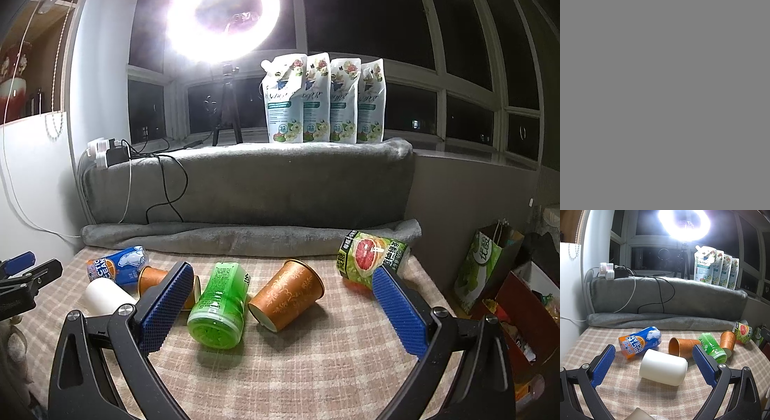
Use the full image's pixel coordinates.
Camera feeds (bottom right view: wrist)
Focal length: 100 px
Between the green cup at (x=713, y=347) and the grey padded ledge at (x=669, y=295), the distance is 25 centimetres.
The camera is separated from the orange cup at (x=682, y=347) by 24 centimetres.
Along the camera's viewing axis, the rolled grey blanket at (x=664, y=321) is 40 centimetres out.
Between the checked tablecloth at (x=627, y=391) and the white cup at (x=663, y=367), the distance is 11 centimetres.
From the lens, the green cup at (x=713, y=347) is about 25 centimetres away.
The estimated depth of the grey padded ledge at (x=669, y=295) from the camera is 40 centimetres.
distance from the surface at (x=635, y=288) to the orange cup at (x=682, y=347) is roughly 28 centimetres
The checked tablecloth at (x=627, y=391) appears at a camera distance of 16 centimetres.
